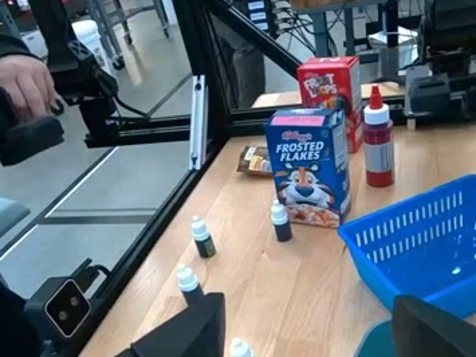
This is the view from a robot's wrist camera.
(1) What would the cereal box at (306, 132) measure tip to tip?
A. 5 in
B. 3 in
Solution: A
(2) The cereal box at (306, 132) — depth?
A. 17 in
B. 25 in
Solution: A
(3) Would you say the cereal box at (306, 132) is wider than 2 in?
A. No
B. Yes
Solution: B
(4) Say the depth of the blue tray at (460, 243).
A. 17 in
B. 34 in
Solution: A
